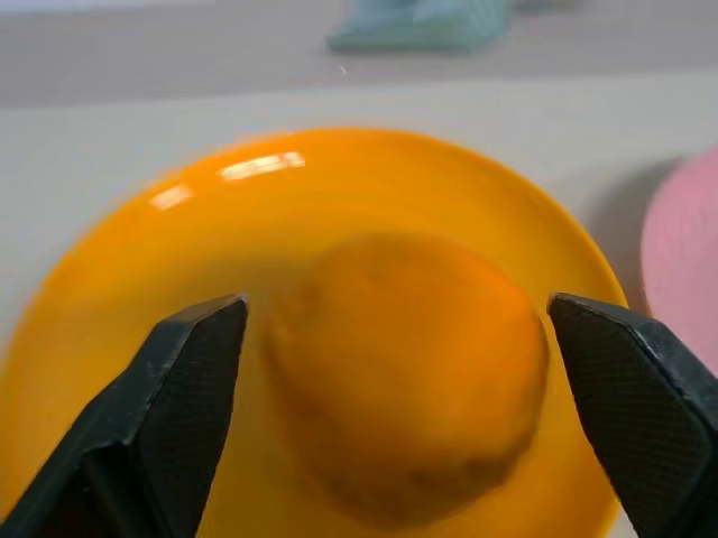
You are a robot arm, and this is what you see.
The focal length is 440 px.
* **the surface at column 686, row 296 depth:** 15.5 centimeters
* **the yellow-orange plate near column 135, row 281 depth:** 18.5 centimeters
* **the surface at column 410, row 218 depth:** 19.9 centimeters
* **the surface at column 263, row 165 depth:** 21.7 centimeters
